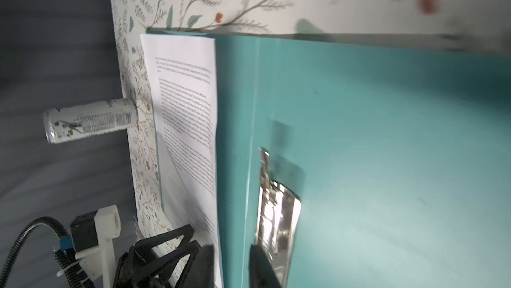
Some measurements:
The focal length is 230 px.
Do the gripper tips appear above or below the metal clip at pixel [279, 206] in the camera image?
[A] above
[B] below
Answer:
B
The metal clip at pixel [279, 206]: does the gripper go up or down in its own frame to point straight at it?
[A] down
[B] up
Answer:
A
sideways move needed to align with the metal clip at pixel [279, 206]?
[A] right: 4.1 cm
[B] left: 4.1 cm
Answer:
A
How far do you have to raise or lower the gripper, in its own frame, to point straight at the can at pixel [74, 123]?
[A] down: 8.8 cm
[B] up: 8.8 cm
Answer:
A
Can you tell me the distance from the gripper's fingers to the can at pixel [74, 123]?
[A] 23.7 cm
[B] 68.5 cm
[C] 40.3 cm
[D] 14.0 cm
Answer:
C
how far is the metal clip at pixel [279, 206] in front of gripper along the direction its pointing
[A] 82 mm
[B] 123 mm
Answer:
A
